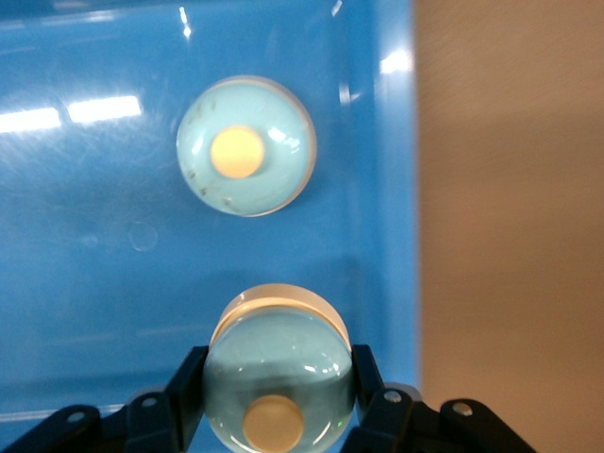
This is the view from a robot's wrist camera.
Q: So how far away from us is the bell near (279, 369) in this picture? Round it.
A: 13 centimetres or so.
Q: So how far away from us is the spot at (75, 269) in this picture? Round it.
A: 20 centimetres or so.
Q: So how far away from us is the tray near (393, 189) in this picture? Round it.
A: 16 centimetres or so.
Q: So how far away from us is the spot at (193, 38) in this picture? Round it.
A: 17 centimetres or so.
